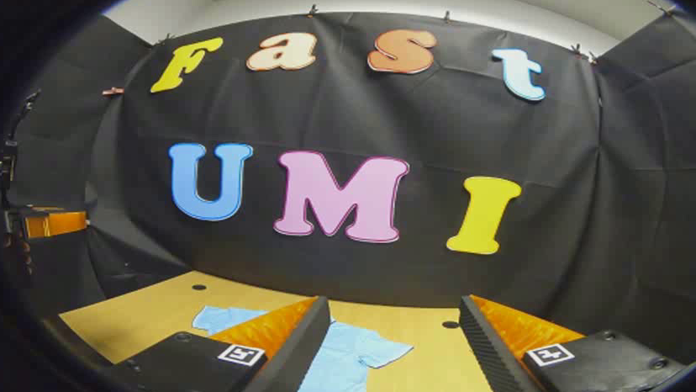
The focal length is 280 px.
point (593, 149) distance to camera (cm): 58
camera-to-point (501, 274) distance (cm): 71
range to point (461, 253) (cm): 73
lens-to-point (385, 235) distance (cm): 77
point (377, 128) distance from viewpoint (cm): 72
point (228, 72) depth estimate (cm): 76
